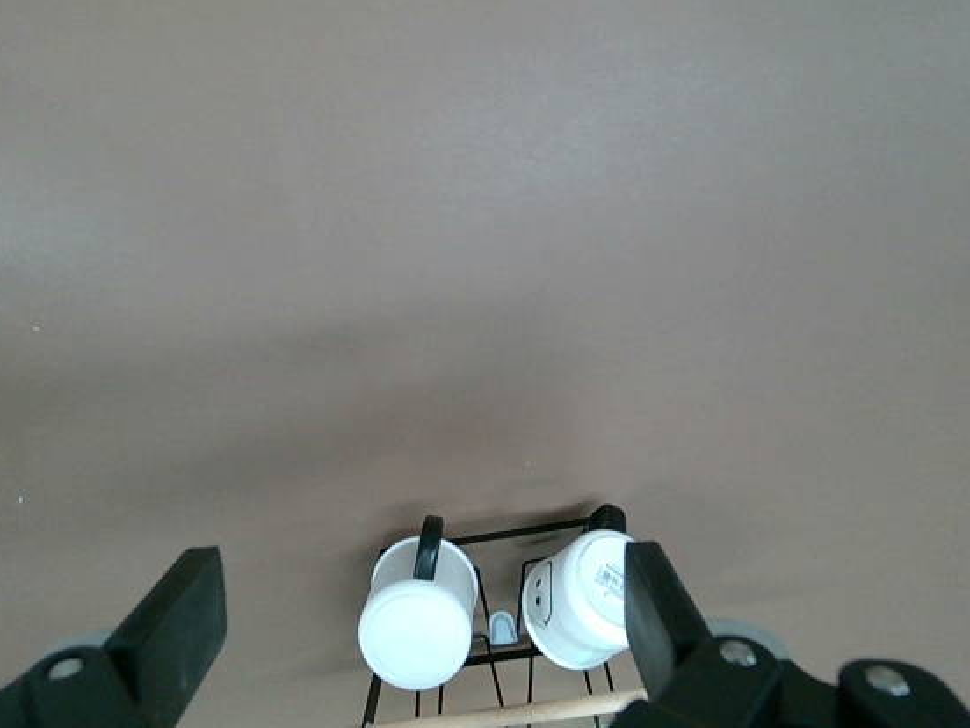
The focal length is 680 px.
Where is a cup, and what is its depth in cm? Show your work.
Pixel: (417, 621)
Opposite edges: (372, 589), (472, 617)
Size in the image = sqrt((472 - 372)**2 + (617 - 589)**2) = 104 px
Real size ~ 8.1 cm
Distance from the camera = focal length * real size / size in the image = 680 * 8.1 / 104 = 53.0 cm
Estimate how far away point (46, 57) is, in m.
0.60
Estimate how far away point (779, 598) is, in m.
0.67
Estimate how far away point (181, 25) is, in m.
0.59
